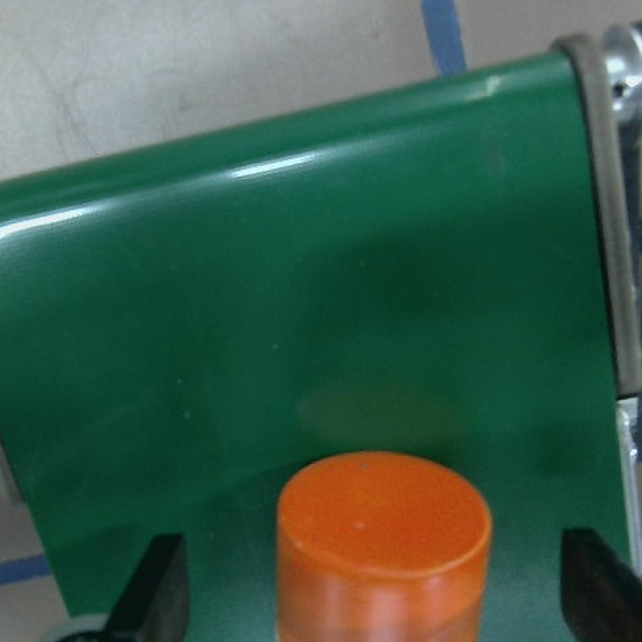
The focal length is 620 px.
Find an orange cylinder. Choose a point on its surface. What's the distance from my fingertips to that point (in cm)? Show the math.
Where the fingertips would meet: pixel (368, 546), depth ≈ 16.0 cm
Orange cylinder: pixel (384, 549), depth ≈ 12.9 cm
Ahead = object depth − fingertip depth = 12.9 − 16.0 = -3.1 cm
Right of the fingertips ≈ 0.1 cm
Down from the fingertips ≈ -1.1 cm
Straight-line distance = √(ahead² + right² + down²) = √((-3.1)² + 0.1² + (-1.1)²) = 3.3 cm
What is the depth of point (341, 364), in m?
0.149
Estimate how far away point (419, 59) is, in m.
0.196
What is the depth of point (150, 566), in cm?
12.9
